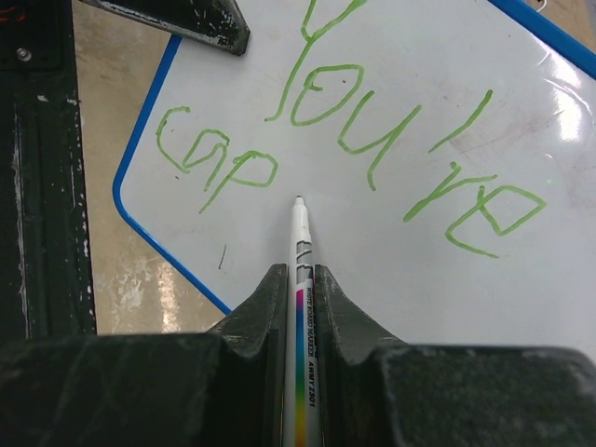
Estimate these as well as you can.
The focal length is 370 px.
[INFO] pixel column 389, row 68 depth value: 16 centimetres
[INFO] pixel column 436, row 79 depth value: 15 centimetres
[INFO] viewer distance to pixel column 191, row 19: 17 centimetres
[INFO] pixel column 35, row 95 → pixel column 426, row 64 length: 44 centimetres
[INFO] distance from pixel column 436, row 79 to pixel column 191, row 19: 11 centimetres
